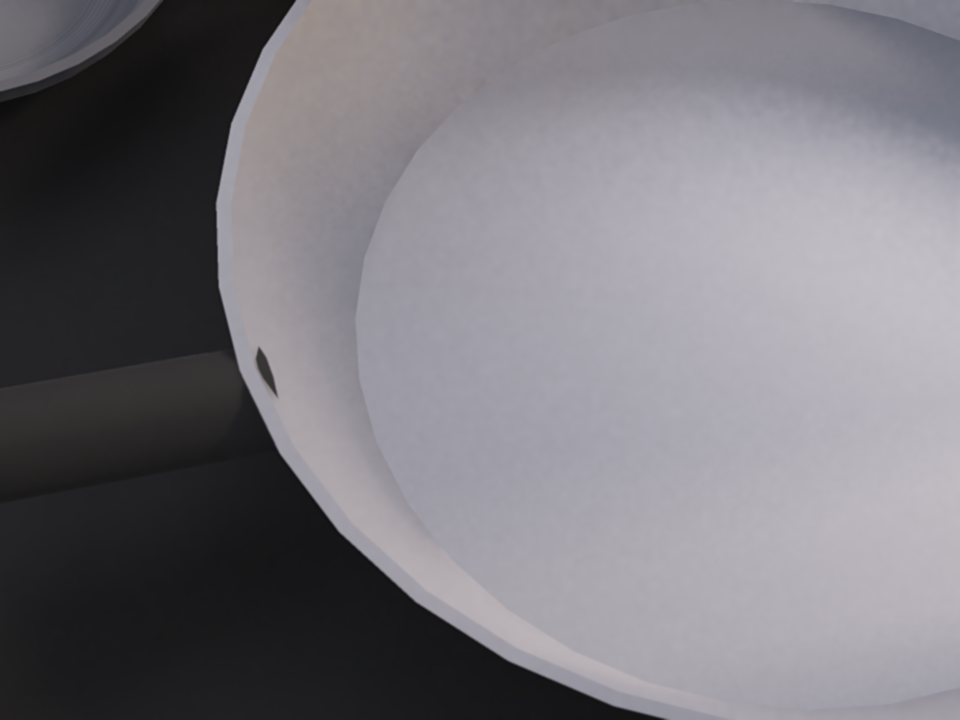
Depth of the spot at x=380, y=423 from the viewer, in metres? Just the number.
0.557

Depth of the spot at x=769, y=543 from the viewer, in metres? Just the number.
0.541

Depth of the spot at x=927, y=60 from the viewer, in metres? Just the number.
0.613

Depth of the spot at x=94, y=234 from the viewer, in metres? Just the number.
0.589

